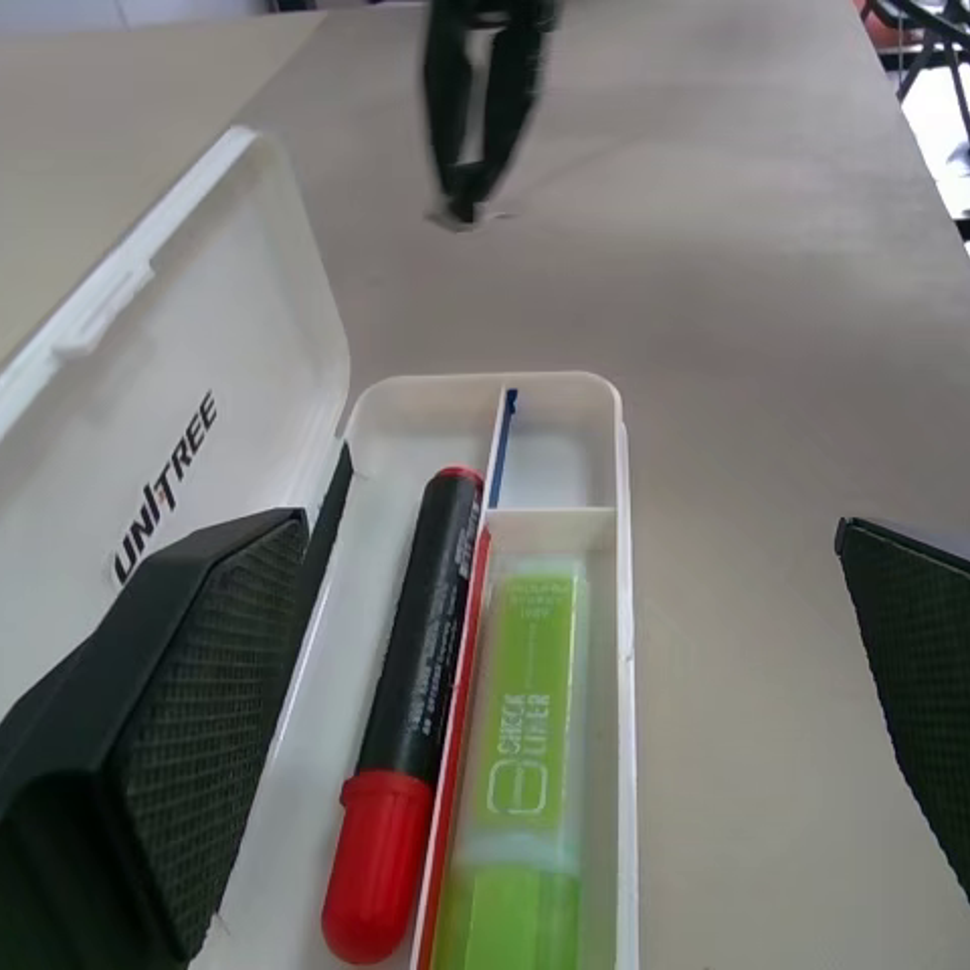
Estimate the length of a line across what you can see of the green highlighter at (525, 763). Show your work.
Actual span ≈ 2.2 cm
Opposite edges: (464, 762), (582, 765)
Span in the image = √((582 - 464)² + (765 - 762)²) = 118 px
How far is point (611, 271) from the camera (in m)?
0.296
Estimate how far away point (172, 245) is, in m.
0.152
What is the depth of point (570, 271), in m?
0.298
